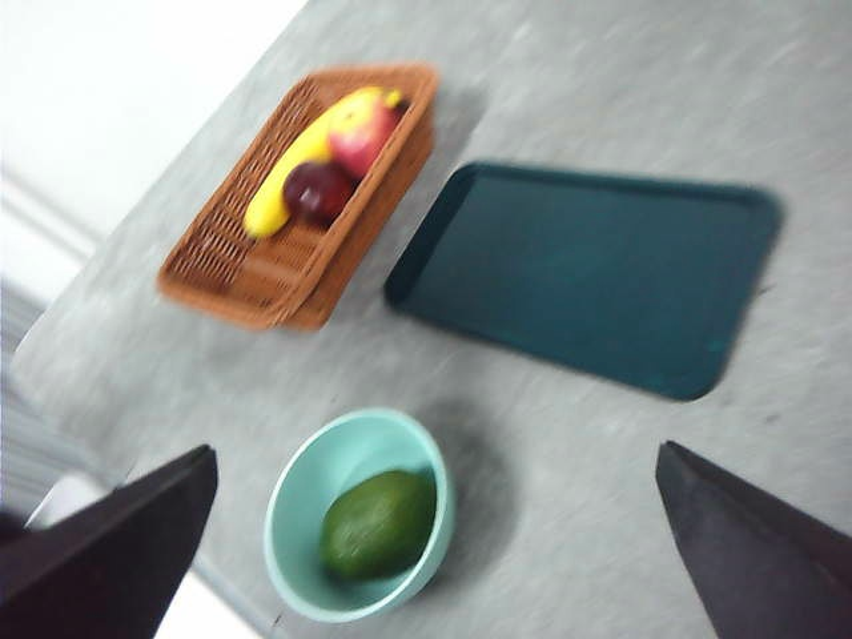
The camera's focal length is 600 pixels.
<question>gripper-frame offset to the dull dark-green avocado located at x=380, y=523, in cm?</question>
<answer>left by 3.3 centimeters, down by 16.5 centimeters and forward by 17.7 centimeters</answer>
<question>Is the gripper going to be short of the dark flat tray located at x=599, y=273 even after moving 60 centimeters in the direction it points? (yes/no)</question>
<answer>no</answer>
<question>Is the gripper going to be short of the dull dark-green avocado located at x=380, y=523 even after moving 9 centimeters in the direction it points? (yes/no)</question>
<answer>yes</answer>
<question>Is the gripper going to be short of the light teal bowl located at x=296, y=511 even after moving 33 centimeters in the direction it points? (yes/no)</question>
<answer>no</answer>
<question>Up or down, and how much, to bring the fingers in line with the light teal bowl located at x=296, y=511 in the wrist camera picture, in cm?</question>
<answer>down by 18.3 centimeters</answer>
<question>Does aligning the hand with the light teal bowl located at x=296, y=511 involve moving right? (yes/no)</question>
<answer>no</answer>
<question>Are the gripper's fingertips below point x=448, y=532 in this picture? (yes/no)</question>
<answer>no</answer>
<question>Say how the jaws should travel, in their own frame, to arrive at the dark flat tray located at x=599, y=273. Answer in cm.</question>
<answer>right by 11.5 centimeters, down by 5.2 centimeters and forward by 30.1 centimeters</answer>
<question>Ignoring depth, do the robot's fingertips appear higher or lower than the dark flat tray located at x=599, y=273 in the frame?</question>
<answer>lower</answer>
